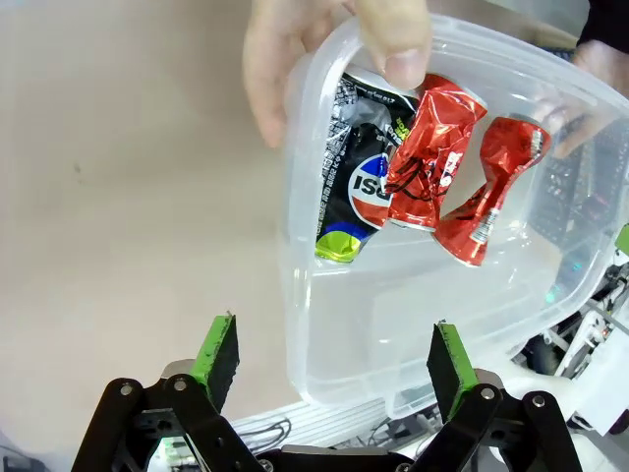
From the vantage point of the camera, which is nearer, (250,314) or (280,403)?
(250,314)

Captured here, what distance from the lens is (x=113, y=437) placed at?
0.246 feet

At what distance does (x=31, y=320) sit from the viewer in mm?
312

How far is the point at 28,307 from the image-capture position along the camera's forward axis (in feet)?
1.002

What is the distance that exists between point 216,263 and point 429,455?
33.3cm

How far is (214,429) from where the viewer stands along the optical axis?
81 millimetres

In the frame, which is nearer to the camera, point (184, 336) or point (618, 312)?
point (184, 336)

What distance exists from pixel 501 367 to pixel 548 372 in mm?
1507

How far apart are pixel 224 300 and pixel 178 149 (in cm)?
18.2

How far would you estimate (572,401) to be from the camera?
1.932 feet

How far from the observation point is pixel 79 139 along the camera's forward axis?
265mm

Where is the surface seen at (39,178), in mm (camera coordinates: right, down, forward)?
(-260, -59, 262)

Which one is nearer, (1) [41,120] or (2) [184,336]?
(1) [41,120]

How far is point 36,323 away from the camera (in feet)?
1.039

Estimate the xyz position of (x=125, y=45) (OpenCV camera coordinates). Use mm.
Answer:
(-164, -169, 246)

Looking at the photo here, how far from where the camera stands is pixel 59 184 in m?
0.273

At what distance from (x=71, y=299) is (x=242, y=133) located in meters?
0.260
